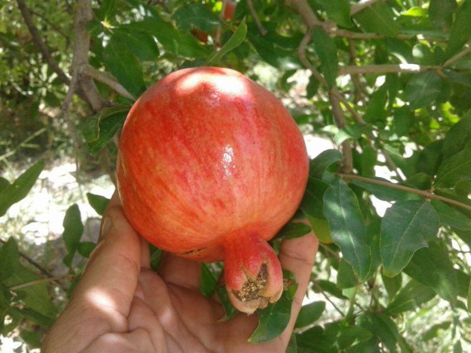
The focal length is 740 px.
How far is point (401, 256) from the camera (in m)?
0.35
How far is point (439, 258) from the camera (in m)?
0.41
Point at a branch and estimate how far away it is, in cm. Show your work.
Position in the image: (385, 69)
Edges: (338, 72), (470, 50)
Span in the image = √((470 - 338)² + (72 - 50)²) = 134 px
True span ≈ 8.0 cm
Depth = focal length · true span / span in the image = 740 · 8.0 / 134 = 44.2 cm
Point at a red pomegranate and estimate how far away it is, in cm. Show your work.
Position in the image: (214, 175)
Edges: (175, 72), (262, 307)
Span in the image = √((262 - 175)² + (307 - 72)²) = 251 px
True span ≈ 12.4 cm
Depth = focal length · true span / span in the image = 740 · 12.4 / 251 = 36.6 cm
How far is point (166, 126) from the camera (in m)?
0.36
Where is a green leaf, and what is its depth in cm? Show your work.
Position in the image: (348, 226)
Edges: (334, 181), (364, 279)
Span in the image = √((364 - 334)² + (279 - 181)²) = 102 px
True span ≈ 5.1 cm
Depth = focal length · true span / span in the image = 740 · 5.1 / 102 = 37.0 cm
